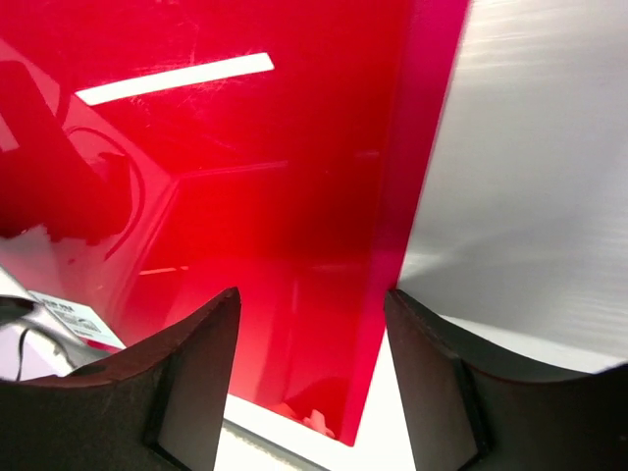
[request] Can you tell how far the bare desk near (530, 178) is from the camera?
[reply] 94 millimetres
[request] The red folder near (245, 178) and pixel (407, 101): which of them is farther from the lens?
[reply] the red folder near (245, 178)
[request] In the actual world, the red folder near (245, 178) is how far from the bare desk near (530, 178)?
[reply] 94 millimetres
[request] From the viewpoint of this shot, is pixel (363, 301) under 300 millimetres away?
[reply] yes
